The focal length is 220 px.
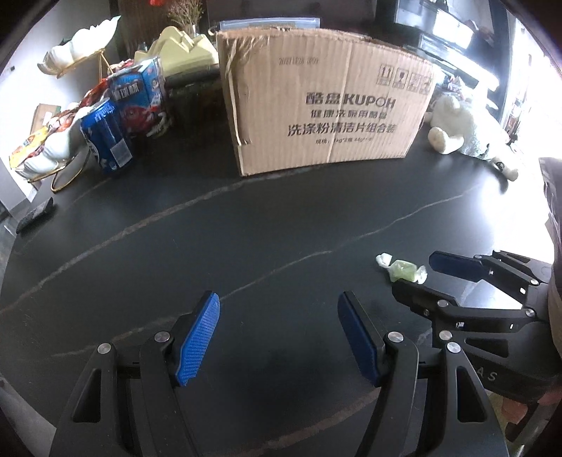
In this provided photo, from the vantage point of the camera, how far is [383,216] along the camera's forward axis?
202mm

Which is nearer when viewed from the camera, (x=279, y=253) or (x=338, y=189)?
(x=279, y=253)

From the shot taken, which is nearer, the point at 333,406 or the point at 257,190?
the point at 333,406

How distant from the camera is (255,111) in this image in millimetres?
162

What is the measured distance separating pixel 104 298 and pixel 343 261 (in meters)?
0.23

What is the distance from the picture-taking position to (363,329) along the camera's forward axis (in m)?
0.08

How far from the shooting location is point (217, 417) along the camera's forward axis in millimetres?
110

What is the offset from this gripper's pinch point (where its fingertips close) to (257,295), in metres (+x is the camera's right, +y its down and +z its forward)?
(-0.015, 0.009, 0.031)

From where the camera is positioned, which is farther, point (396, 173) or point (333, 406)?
point (396, 173)

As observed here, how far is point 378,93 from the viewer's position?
16.1cm

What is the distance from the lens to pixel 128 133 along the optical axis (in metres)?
0.26

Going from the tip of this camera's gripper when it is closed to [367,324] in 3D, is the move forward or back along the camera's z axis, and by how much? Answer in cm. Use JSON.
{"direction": "back", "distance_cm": 4.6}

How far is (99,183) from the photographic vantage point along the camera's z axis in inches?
9.52

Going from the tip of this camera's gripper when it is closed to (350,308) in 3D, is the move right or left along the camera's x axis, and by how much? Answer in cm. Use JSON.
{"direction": "right", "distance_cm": 3.7}

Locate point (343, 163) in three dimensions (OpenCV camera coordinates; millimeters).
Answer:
(79, -91, 243)

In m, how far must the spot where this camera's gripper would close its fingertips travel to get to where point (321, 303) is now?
0.05

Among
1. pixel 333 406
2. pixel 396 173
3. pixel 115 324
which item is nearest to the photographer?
pixel 333 406

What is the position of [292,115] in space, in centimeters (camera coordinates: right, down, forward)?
(1.2, -11.2, 17.3)

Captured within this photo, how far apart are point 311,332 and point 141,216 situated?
207 millimetres

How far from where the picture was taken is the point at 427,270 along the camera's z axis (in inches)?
6.64

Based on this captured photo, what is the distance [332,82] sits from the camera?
14.7 cm

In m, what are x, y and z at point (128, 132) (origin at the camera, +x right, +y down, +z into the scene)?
(-0.247, -0.175, 0.259)

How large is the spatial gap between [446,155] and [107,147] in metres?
0.54

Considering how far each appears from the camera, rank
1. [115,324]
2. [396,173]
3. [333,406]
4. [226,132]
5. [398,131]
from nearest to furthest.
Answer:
[333,406] < [115,324] < [398,131] < [396,173] < [226,132]

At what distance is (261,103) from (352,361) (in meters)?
0.21

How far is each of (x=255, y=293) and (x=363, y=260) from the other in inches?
3.73

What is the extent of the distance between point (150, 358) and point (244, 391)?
9.2 cm
